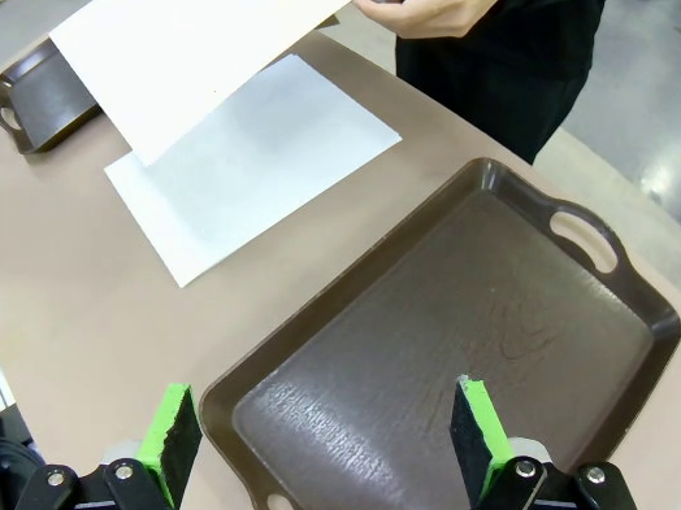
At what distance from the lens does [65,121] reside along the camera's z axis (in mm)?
582

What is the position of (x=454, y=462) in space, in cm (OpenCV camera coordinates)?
(9.5, 17.1, 35.4)

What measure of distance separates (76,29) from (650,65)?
2568 mm

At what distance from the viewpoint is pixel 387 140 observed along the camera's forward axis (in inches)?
20.72

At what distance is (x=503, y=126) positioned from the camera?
744 mm

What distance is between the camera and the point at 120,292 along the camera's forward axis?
452mm

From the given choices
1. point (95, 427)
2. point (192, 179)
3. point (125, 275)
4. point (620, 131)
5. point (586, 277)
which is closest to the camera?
point (95, 427)

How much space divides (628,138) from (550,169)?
0.49 meters

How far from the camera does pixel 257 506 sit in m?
0.33

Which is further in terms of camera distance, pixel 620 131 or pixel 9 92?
pixel 620 131

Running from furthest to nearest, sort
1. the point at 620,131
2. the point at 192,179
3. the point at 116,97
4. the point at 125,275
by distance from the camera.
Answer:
the point at 620,131 → the point at 192,179 → the point at 125,275 → the point at 116,97

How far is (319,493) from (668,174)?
1.95 m

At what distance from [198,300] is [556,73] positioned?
592 mm

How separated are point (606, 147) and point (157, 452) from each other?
200.2 cm

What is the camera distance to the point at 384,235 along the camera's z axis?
0.43m

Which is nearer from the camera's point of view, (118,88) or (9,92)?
(118,88)

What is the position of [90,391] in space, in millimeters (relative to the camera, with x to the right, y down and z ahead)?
(-245, 135, 403)

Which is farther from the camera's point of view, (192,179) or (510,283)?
(192,179)

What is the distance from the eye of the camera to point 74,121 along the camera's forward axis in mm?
552

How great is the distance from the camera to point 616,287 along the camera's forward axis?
1.367 feet

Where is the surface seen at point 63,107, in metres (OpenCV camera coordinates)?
(-0.418, -0.225, 0.598)

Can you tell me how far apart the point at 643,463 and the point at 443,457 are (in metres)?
0.20

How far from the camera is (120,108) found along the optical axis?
0.35 meters
